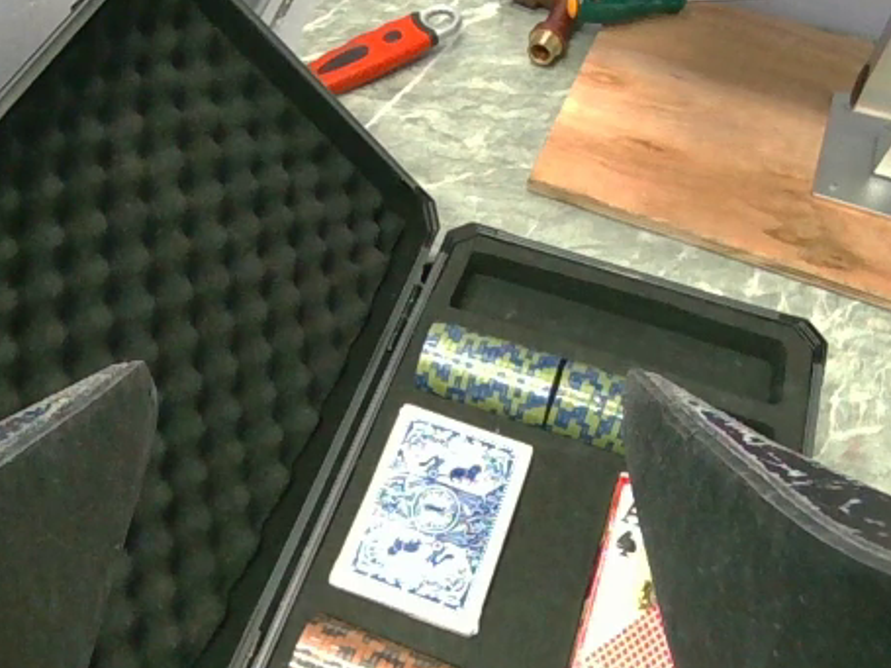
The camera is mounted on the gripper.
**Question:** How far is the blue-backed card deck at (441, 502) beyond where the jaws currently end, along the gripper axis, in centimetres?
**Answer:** 8.6 centimetres

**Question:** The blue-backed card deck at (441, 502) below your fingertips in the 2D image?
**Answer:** yes

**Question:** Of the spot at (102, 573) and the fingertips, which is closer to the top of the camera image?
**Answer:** the fingertips

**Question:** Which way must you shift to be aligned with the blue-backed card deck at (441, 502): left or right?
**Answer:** right

